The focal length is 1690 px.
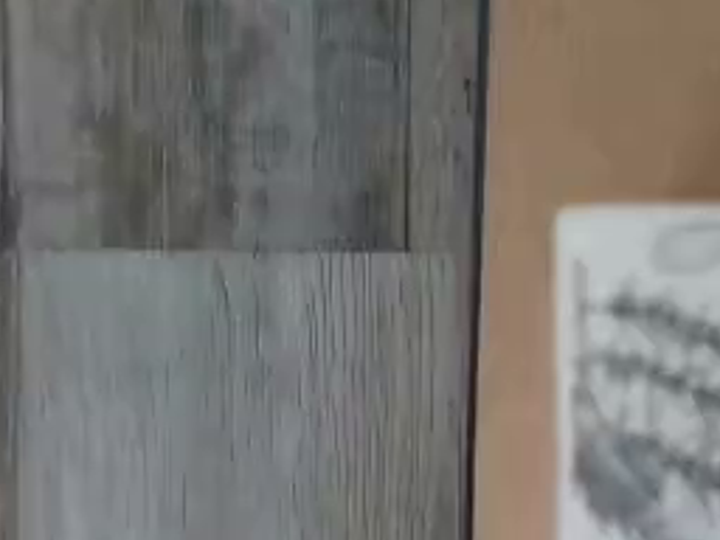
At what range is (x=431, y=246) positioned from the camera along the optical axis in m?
0.364

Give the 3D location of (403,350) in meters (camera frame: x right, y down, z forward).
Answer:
(0.009, 0.017, 0.363)

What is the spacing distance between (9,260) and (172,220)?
0.116ft

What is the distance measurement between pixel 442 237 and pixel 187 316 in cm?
5.7

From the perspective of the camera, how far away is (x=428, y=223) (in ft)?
1.194

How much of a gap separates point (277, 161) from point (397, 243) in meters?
0.031

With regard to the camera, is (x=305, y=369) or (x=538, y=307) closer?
(x=538, y=307)

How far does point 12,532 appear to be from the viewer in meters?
0.368

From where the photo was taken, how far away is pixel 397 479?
0.362 metres

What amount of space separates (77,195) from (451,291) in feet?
0.270

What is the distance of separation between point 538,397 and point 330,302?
8.9cm

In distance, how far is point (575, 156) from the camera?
0.289 meters

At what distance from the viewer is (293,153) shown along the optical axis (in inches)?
14.45

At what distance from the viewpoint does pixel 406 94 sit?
366 mm

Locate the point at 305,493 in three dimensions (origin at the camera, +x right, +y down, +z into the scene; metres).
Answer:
(-0.012, 0.048, 0.363)

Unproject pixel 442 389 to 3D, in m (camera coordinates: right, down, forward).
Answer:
(0.018, 0.026, 0.362)

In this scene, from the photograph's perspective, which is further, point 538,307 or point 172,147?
point 172,147

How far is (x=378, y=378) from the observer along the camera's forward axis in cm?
36.3

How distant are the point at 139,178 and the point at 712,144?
0.136 m

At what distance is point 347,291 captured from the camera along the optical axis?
36.5cm
